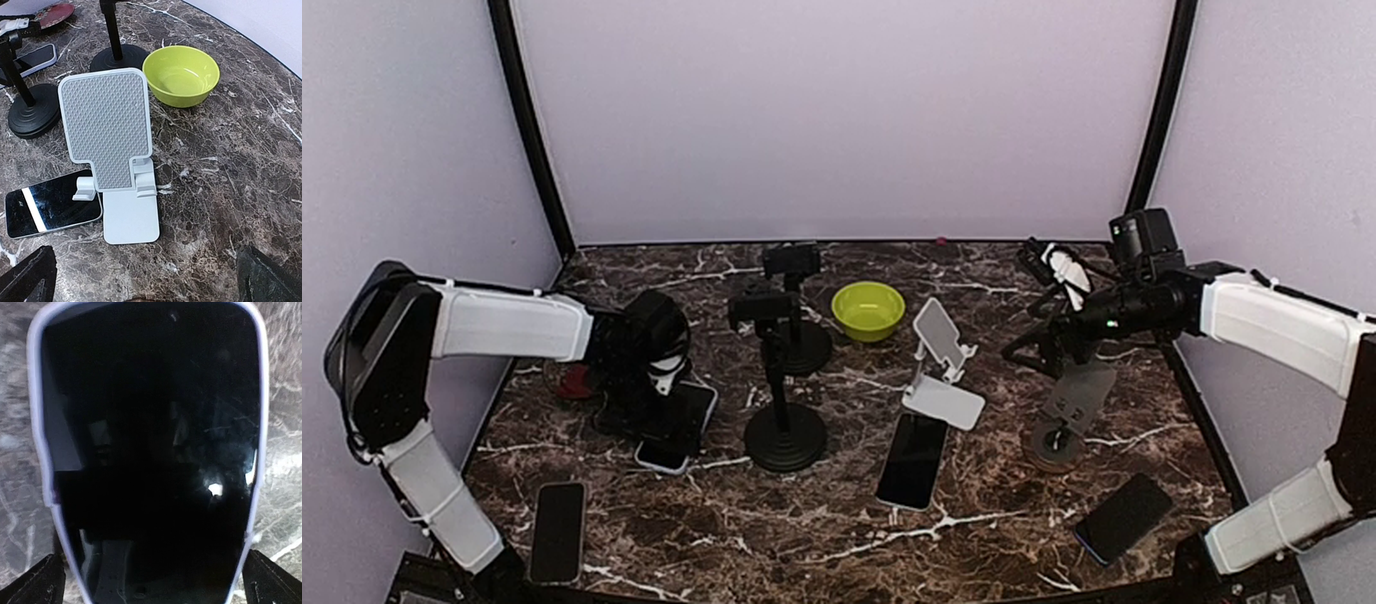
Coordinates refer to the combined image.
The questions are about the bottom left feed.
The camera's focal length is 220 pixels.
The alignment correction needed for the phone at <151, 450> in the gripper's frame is 2 millimetres left and 56 millimetres up.
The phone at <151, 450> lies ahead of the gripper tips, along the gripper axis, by 8 millimetres.
